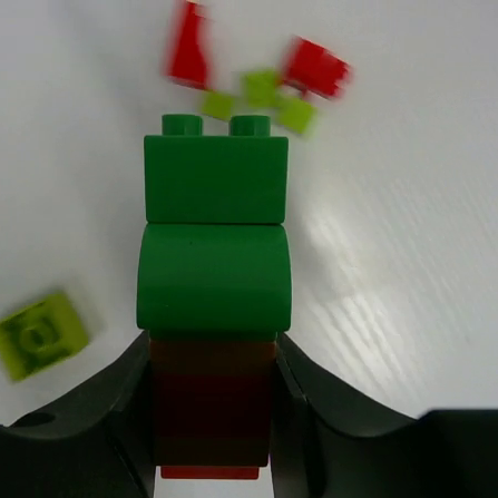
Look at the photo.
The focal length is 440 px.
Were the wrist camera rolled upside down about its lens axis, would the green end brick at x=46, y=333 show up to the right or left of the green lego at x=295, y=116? right
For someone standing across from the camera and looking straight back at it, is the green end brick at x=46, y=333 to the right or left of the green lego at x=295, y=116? right
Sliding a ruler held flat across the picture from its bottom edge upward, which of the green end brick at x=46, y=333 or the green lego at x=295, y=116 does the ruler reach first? the green end brick
